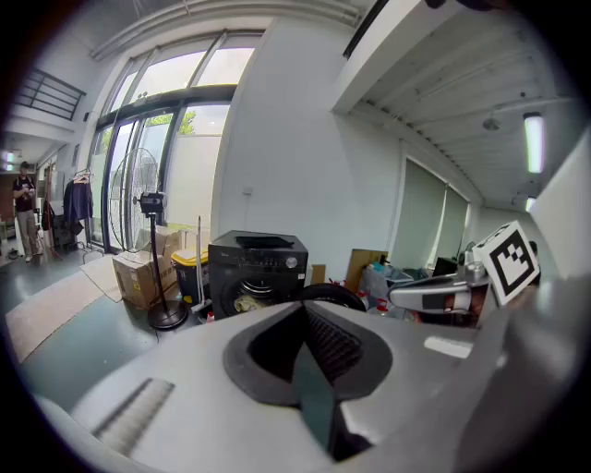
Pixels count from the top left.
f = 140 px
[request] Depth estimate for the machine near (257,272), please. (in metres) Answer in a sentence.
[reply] In this image, the depth of the machine near (257,272) is roughly 0.753 metres.
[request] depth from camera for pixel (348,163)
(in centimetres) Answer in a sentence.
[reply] Pixel (348,163) sits 146.4 centimetres from the camera.
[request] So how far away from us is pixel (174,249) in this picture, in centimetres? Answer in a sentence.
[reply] Pixel (174,249) is at a depth of 125.3 centimetres.
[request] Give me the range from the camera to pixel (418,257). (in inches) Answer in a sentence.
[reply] The distance from the camera to pixel (418,257) is 81.8 inches.
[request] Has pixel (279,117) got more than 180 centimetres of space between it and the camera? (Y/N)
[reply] N.
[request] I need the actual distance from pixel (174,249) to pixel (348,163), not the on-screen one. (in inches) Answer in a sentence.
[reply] The distance of pixel (174,249) from pixel (348,163) is about 87.4 inches.
